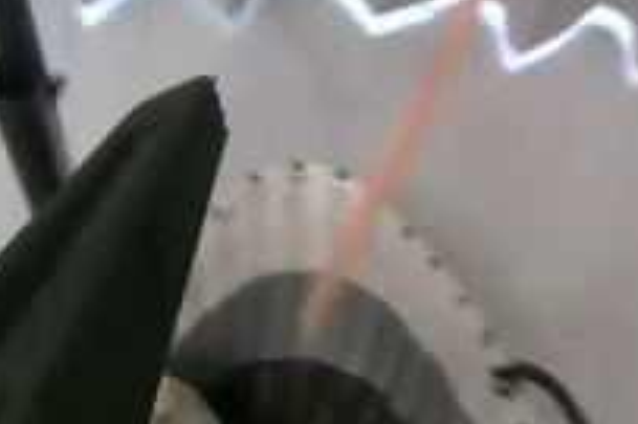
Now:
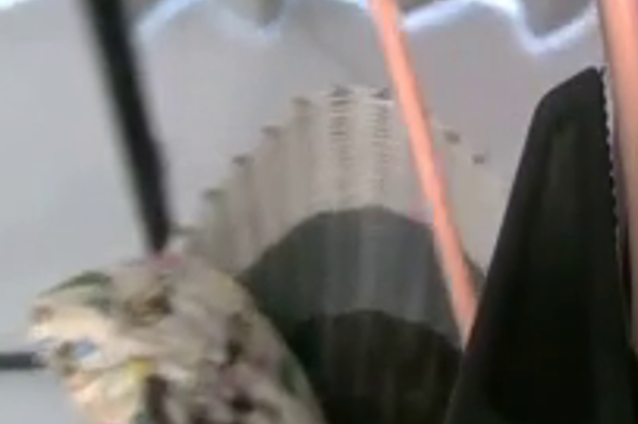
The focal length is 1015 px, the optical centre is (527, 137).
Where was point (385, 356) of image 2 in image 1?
[320, 401]
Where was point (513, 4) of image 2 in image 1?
[498, 13]
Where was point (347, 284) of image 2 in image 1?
[289, 332]
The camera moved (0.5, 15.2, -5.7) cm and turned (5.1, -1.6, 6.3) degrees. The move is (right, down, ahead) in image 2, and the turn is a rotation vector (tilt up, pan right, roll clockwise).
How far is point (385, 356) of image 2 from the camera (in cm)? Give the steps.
Match in image 1: (320, 401)
Lens distortion: small
With the camera's turn undone = (320, 401) rotated by (-5.1, 1.6, -6.3) degrees = (380, 519)
Disparity in y = 519 - 356 = 163 px
Pixels from centre = 519 - 137 = 382 px
Depth = (focal length · move down - pixels from centre · move ahead) / disparity = (1015 · 15.2 - 382 · (-5.7)) / 163 = (15428 - (-2177.4)) / 163 = 17605.4 / 163 = 108.0 cm
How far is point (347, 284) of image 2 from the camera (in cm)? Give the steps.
Match in image 1: (289, 332)
Lens distortion: small
With the camera's turn undone = (289, 332) rotated by (-5.1, 1.6, -6.3) degrees = (342, 450)
Disparity in y = 450 - 284 = 166 px
Pixels from centre = 450 - 137 = 313 px
Depth = (focal length · move down - pixels from centre · move ahead) / disparity = (1015 · 15.2 - 313 · (-5.7)) / 166 = (15428 - (-1784.1)) / 166 = 17212.1 / 166 = 103.7 cm
